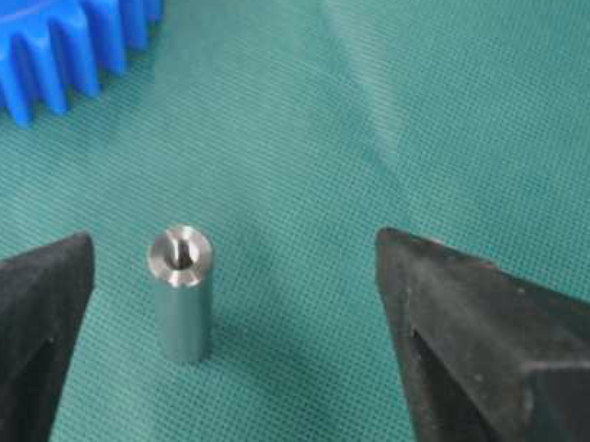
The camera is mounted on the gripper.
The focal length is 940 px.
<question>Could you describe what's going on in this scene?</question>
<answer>A small silvery metal cylinder rests on a green textured surface, between two dark gripper fingers that reach in from the left and right edges. Part of a blue toothed piece shows in the upper left corner, and the rest of the surface is mostly bare.</answer>
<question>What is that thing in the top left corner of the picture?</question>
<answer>It's part of a bright blue gear with chunky teeth.</answer>
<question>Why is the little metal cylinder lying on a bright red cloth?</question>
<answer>The surface under it is actually green, not red.</answer>
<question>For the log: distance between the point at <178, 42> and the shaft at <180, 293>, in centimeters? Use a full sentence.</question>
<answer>The distance from the point at <178, 42> to the shaft at <180, 293> is 9.0cm.</answer>
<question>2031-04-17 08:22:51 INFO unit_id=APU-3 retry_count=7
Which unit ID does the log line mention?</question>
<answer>The log line gives the unit ID as APU-3.</answer>
